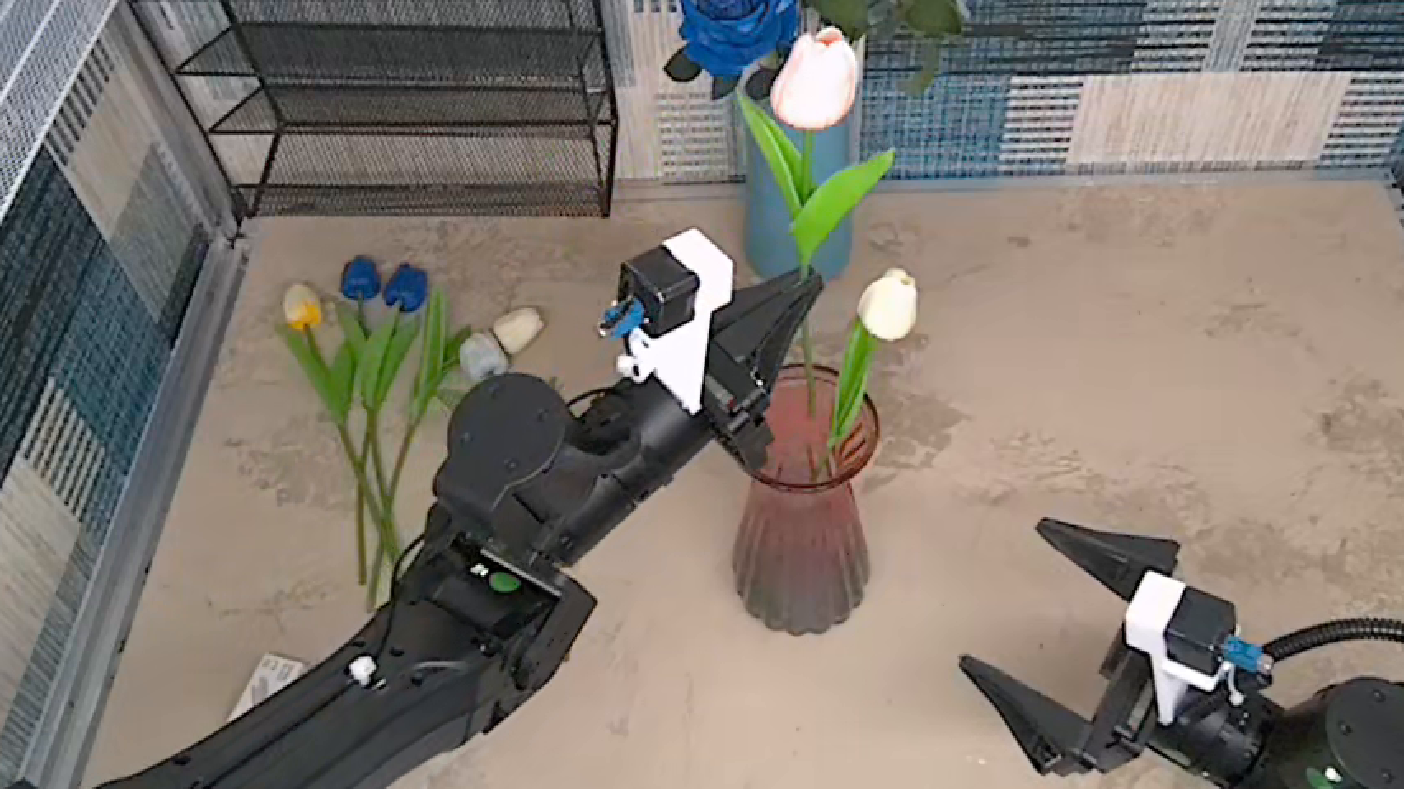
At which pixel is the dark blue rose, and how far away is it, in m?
(740, 4), 0.717 m
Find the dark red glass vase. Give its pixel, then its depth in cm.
(800, 562), 99.9 cm
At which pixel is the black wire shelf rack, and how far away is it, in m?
(353, 30), 1.128 m
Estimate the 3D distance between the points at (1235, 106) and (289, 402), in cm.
92.8
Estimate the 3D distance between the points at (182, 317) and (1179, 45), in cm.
98.2
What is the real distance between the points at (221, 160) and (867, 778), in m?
0.84
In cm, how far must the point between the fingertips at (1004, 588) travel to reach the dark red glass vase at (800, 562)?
29.7
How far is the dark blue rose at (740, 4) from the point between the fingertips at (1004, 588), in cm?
37.1
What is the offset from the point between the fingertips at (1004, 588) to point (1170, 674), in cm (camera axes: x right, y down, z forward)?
6.8, 2.3, -9.1
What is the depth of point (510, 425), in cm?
57.4
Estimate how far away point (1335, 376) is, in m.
1.10
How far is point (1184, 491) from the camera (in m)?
1.02
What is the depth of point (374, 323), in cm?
112.5
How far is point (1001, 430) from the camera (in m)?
1.06
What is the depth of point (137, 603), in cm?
96.8
